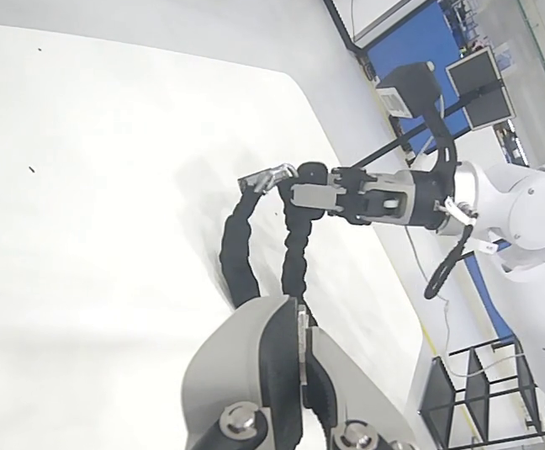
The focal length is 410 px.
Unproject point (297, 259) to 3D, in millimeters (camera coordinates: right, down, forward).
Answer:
(26, 36, 430)

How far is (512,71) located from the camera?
4.40 metres

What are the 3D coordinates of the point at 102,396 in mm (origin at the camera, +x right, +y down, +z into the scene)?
(-109, 106, 242)

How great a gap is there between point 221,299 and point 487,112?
237.6 centimetres

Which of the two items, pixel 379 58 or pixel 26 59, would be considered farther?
pixel 379 58

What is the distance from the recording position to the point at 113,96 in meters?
0.42

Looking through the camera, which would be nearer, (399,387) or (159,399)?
(159,399)

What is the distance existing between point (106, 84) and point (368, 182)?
0.26m

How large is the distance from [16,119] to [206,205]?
181 millimetres

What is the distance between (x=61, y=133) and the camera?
342mm

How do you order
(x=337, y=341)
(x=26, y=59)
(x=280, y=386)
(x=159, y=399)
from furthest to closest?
(x=337, y=341), (x=26, y=59), (x=159, y=399), (x=280, y=386)

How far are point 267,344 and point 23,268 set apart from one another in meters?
0.22

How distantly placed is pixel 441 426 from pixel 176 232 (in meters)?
2.43

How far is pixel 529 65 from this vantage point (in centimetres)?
433.3

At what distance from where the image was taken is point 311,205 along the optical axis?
1.312 ft

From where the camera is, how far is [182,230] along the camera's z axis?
1.304 ft

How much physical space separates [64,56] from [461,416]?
290.9 cm

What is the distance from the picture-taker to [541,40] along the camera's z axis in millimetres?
4292

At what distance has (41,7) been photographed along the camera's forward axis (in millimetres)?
1536

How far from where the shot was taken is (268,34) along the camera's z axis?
3036 millimetres

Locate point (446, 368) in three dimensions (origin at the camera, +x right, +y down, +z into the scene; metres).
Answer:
(1.214, 0.974, 2.595)

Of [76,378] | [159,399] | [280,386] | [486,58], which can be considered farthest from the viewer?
[486,58]

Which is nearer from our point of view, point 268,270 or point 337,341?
point 268,270
